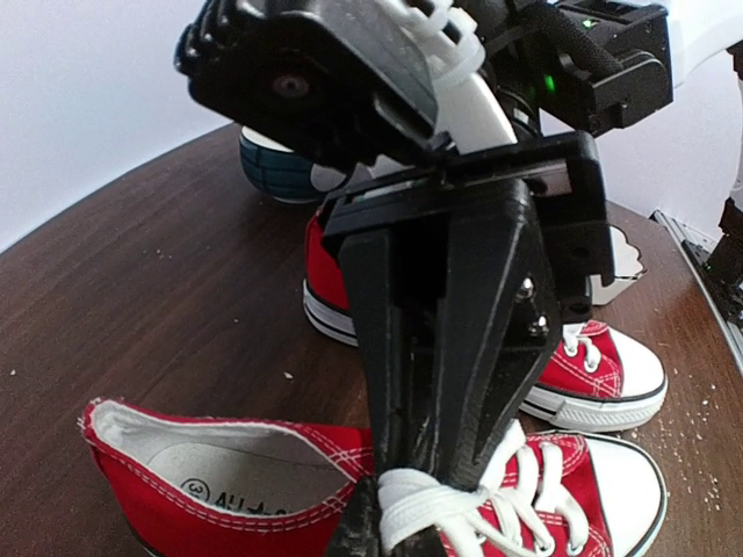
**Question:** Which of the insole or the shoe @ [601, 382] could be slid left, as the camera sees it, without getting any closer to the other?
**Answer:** The insole.

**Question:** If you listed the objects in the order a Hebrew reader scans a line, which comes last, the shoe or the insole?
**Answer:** The insole.

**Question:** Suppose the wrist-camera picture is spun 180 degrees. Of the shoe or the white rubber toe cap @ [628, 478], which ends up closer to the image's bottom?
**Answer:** The shoe.

